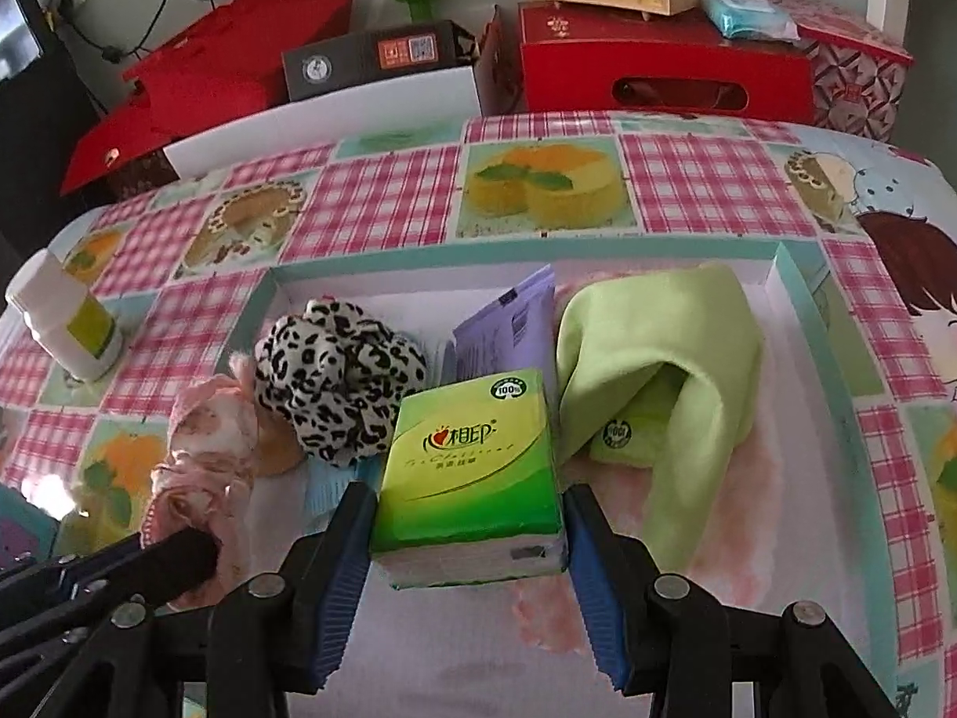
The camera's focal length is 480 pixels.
Q1. If the robot collected items in top-down order as shown in the photo, which of the tissue pack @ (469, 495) or the white pill bottle @ (69, 322) would be collected later?
A. the white pill bottle
B. the tissue pack
A1. B

Q2. When adding a border on one side to centre the white pill bottle @ (69, 322), which side gets the border, right or left?
A. left
B. right
A2. A

Q3. If you trim the photo inward from its right edge, which gets cut off first, the tissue pack or the white pill bottle @ (69, 322)?
A. the white pill bottle
B. the tissue pack
A3. B

Q4. If a cord tied at the lens exactly reached the tissue pack, would it be too short for the white pill bottle @ (69, 322)?
A. no
B. yes
A4. B

